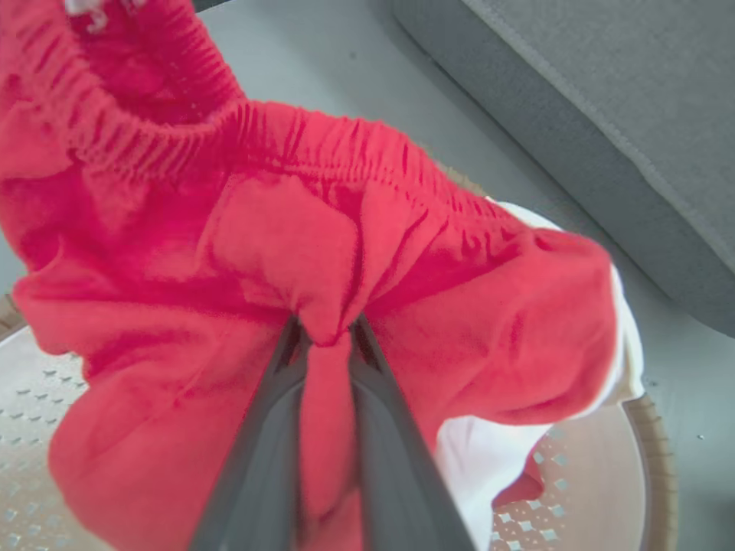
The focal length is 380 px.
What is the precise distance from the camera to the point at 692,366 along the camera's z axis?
16.54 inches

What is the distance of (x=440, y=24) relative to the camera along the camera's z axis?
33.1 centimetres

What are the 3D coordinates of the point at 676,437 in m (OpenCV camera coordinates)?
(0.300, 0.157, 0.383)

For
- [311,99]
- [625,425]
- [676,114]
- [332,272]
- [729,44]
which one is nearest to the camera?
[332,272]

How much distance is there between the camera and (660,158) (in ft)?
0.914

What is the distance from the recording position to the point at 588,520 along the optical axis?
179 mm

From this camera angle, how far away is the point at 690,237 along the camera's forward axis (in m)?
0.302

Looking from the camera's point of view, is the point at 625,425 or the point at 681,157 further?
the point at 681,157

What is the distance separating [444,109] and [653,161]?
0.684 feet

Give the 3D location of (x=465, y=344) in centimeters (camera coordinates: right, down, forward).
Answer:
(2.4, 1.7, 9.5)

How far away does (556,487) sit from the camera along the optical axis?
0.195 m

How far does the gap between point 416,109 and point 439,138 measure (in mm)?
42

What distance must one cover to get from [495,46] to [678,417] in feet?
1.297

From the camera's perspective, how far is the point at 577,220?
39.9 centimetres

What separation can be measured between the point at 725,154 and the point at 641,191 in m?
0.059

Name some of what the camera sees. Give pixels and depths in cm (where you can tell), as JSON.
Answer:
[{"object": "clothing", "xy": [272, 253]}, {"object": "seat", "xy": [648, 138], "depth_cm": 27.6}]

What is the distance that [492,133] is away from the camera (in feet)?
1.369

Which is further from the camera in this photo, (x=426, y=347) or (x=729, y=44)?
(x=729, y=44)
